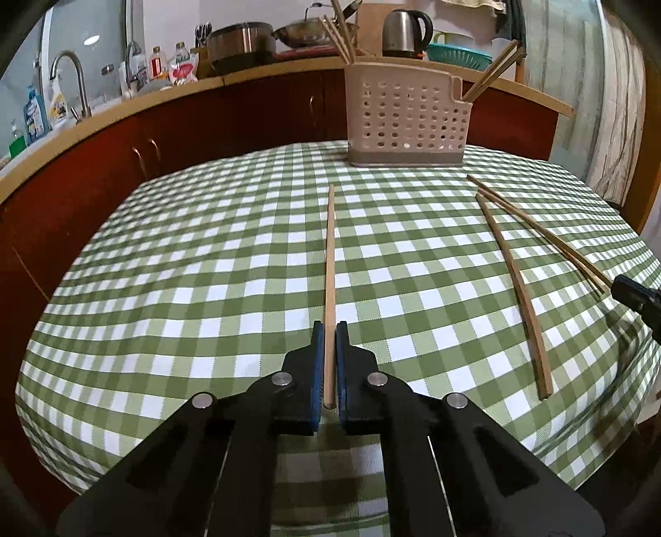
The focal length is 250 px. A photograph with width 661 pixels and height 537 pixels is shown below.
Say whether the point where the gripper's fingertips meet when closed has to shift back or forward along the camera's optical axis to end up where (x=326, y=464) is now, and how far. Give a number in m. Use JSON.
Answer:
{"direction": "back", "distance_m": 0.043}

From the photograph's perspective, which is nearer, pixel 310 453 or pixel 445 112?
pixel 310 453

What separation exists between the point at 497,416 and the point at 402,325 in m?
0.079

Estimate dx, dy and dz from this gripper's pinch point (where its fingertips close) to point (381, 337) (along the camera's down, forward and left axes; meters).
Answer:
(0.005, 0.009, -0.029)

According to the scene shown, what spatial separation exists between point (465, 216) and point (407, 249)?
0.307 ft

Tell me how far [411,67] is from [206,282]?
12.74 inches

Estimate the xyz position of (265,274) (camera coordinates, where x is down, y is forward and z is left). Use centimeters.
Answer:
(0.6, 17.9, 4.7)

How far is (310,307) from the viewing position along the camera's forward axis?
15.7cm

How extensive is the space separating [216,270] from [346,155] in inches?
10.96

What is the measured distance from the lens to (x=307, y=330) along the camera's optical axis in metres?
0.145

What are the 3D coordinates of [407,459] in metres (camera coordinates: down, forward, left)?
(0.043, 0.043, -0.017)

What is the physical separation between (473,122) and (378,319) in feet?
2.322

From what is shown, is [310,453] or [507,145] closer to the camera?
[310,453]

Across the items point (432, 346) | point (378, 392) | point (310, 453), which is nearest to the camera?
point (378, 392)

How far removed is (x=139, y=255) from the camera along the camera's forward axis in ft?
0.687

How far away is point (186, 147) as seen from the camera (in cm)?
59.7

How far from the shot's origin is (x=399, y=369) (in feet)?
0.408

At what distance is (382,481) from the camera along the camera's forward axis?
80 millimetres

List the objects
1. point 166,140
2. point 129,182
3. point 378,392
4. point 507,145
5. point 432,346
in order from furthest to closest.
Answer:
point 507,145
point 166,140
point 129,182
point 432,346
point 378,392

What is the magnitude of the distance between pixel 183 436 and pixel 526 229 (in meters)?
0.315

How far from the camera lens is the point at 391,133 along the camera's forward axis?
0.295m

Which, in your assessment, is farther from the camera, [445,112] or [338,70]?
[338,70]

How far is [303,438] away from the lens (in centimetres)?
9.7

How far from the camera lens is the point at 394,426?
5.4 cm

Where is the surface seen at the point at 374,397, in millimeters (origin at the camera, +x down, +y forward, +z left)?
(40, 70, -13)

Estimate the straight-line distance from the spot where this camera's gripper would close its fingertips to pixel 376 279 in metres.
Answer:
0.058

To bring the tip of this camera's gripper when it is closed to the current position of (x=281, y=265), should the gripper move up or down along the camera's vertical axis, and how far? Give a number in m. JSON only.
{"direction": "up", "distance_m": 0.036}
